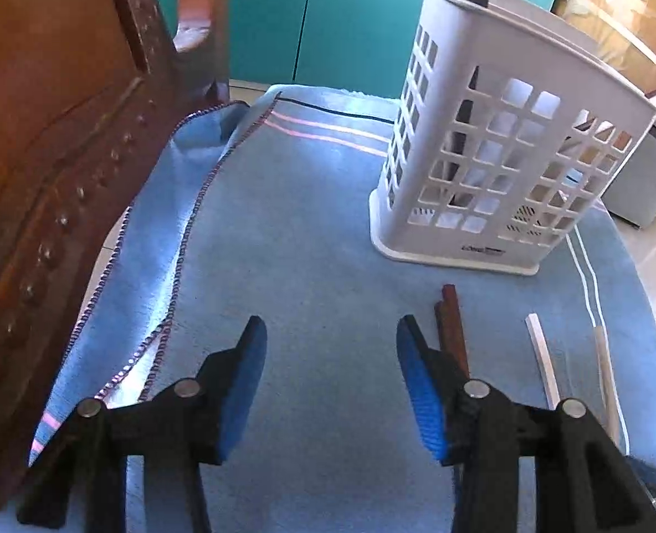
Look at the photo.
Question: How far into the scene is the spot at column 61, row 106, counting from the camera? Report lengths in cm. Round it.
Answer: 7 cm

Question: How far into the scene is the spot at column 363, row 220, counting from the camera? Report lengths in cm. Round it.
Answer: 22 cm

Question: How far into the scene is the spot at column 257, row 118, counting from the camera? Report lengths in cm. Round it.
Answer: 25 cm

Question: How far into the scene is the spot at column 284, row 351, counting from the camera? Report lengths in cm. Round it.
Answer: 16 cm

